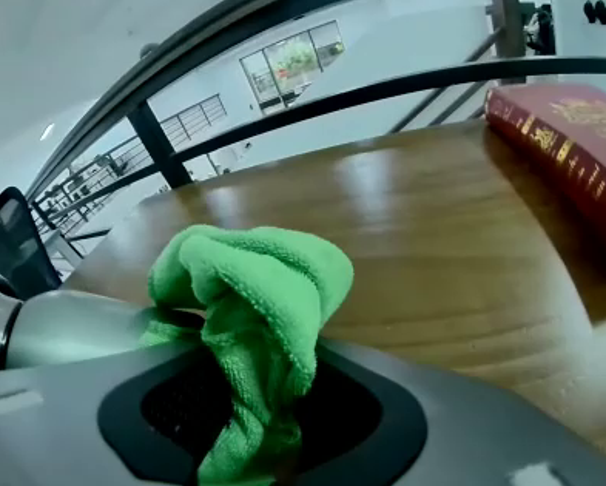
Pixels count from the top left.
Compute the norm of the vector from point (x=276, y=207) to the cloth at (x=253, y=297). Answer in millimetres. 206 millimetres
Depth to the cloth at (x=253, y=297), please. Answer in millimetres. 70 millimetres
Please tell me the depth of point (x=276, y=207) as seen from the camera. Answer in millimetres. 267 millimetres
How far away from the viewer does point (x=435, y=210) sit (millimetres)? 186 millimetres
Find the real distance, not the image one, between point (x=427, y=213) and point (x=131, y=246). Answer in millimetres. 413 millimetres
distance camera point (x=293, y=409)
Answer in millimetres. 82 millimetres
